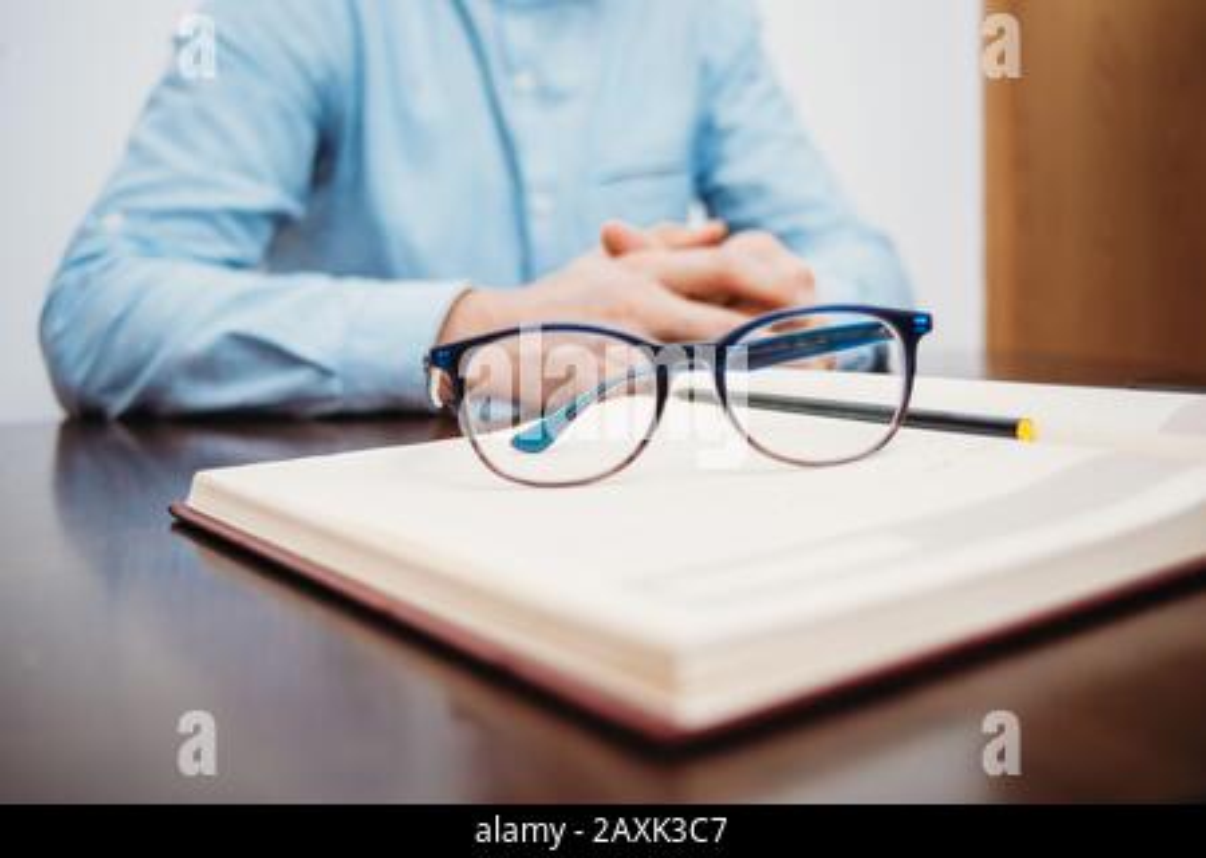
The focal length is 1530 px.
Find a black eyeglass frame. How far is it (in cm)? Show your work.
Pixel: (676, 363)
Endpoints: (430, 395), (912, 357)
Size in the image = sqrt((912 - 430)^2 + (395 - 357)^2) = 483 px
Physical size ≈ 14.5 cm
Distance from the camera = focal length * physical size / size in the image = 1530 * 14.5 / 483 = 45.9 cm
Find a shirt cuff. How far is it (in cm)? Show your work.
Pixel: (392, 341)
Endpoints: (363, 411), (419, 282)
Size in the image = sqrt((419 - 363)^2 + (411 - 282)^2) = 141 px
Physical size ≈ 6.0 cm
Distance from the camera = focal length * physical size / size in the image = 1530 * 6.0 / 141 = 65.1 cm
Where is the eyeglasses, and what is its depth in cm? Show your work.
Pixel: (631, 387)
Endpoints: (432, 403), (915, 371)
Size in the image = sqrt((915 - 432)^2 + (403 - 371)^2) = 484 px
Physical size ≈ 15.6 cm
Distance from the camera = focal length * physical size / size in the image = 1530 * 15.6 / 484 = 49.3 cm
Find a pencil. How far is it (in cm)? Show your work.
Pixel: (888, 414)
Endpoints: (682, 395), (1035, 430)
Size in the image = sqrt((1035 - 682)^2 + (430 - 395)^2) = 355 px
Physical size ≈ 10.2 cm
Distance from the camera = focal length * physical size / size in the image = 1530 * 10.2 / 355 = 44.0 cm
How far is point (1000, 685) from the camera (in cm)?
31.0
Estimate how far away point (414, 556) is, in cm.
33.8
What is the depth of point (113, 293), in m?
0.689
